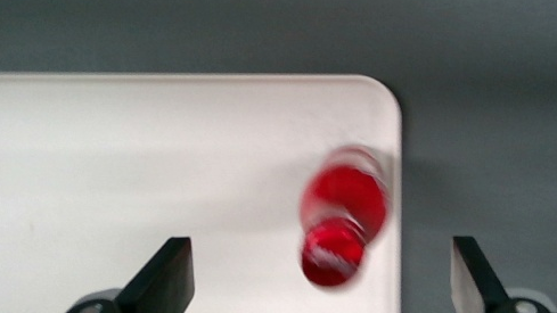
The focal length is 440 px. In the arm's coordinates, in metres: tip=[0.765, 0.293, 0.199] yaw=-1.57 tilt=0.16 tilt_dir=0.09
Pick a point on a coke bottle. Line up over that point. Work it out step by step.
Coke bottle: at (342, 214)
Going straight down, the gripper lands at: (322, 225)
Gap right in the image: about 0.008 m
Gap up in the image: about -0.001 m
Image right, in the arm's axes = (cos(yaw), sin(yaw)) = (cos(-1.57), sin(-1.57)) = (0.001, -1.000)
Image up, in the arm's axes = (-sin(yaw), cos(yaw)) = (1.000, 0.001)
Move = gap right * image right + gap up * image up = 0.008 * (0.001, -1.000) + (-0.001) * (1.000, 0.001) = (-0.001, -0.008) m
New position = tip + move = (0.765, 0.293) + (-0.001, -0.008) = (0.764, 0.285) m
Length of the move = sqrt((-0.001)^2 + (-0.008)^2) = 0.008 m
Already lined up (within 0.02 m)? 0.008 < 0.02, so yes
